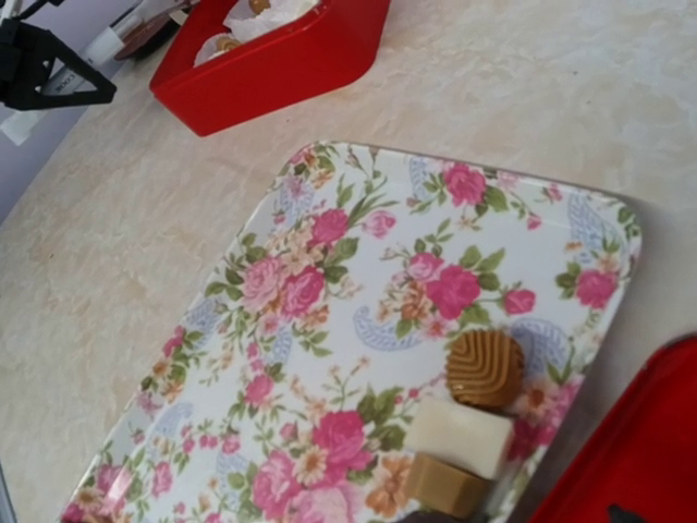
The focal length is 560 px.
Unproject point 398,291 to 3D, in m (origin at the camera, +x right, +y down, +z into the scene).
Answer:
(0.025, 0.013, 0.253)

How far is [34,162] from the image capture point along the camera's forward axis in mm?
733

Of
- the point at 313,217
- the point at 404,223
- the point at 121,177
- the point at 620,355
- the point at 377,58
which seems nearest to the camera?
the point at 620,355

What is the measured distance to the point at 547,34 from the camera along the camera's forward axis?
0.290 meters

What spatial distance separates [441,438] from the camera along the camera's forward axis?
188 mm

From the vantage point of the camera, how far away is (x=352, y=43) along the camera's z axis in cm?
35.3

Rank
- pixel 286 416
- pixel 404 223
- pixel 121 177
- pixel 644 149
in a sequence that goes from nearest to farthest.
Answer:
pixel 644 149, pixel 286 416, pixel 404 223, pixel 121 177

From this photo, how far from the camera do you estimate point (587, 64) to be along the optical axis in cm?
26.2

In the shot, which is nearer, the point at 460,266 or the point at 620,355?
the point at 620,355

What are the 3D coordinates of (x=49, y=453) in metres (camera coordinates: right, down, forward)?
(-0.208, 0.136, 0.354)

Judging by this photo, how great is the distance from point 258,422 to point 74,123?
66.5cm

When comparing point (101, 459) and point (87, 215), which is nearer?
point (101, 459)

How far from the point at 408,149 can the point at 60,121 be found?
25.16 inches

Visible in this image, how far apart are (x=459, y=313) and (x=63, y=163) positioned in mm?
611

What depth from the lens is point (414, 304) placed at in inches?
9.61

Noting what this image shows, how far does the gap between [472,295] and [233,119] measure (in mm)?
274

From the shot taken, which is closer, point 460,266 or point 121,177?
point 460,266

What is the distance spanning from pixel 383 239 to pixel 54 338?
315mm

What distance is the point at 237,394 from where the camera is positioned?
27.5cm

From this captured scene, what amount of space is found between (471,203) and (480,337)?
80 mm

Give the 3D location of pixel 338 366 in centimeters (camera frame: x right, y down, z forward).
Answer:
(-0.2, 4.7, 24.9)

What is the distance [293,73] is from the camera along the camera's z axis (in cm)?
37.1

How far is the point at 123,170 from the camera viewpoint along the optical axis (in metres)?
0.523
